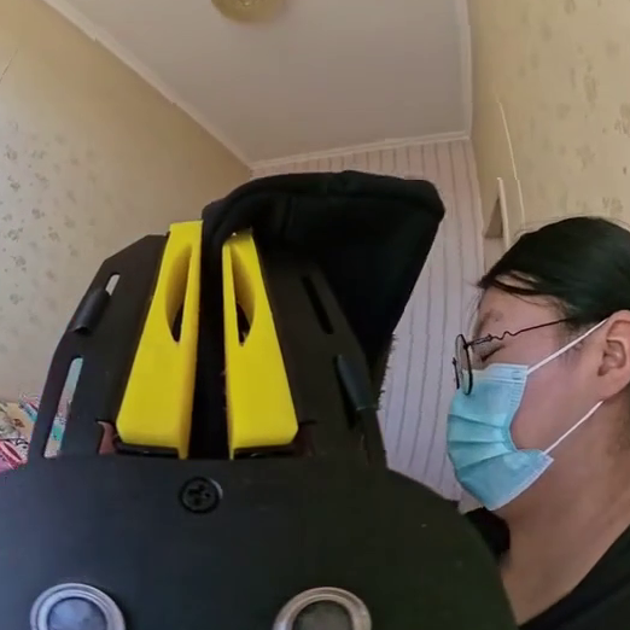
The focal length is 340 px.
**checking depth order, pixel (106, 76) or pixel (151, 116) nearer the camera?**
pixel (106, 76)

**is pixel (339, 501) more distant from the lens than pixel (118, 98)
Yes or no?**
No

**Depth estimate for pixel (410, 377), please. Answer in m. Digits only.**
2.64

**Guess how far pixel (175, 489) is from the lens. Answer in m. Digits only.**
0.05

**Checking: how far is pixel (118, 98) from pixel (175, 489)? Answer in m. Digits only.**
2.67

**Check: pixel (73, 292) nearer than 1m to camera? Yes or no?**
No

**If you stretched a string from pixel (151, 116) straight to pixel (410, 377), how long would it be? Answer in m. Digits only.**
2.83

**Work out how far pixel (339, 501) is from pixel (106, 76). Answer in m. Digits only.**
2.71

